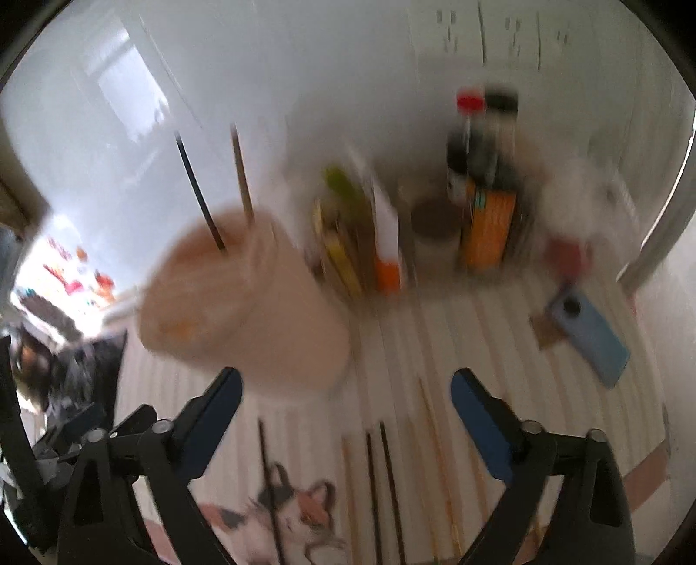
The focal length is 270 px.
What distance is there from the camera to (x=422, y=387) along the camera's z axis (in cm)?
26.1

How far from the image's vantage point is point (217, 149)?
289 mm

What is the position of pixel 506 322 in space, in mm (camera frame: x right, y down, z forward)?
(185, 30, 277)

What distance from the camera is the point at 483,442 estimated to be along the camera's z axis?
73mm

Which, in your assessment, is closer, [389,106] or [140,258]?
[389,106]

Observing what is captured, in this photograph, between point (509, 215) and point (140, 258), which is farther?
point (140, 258)

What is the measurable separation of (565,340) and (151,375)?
0.601 metres

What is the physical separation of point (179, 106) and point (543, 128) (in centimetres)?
47.6

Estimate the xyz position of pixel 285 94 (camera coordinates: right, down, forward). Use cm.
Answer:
(-7.7, -24.1, 24.6)

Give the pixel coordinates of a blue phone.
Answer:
[587, 335]

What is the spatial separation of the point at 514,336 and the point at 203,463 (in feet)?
1.018

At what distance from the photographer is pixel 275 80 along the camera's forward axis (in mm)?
227

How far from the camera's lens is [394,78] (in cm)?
23.9

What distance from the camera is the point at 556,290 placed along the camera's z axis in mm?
281

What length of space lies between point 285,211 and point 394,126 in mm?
185

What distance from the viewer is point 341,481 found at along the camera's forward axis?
224mm

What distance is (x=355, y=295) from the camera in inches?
13.12

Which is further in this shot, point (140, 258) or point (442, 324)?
point (140, 258)
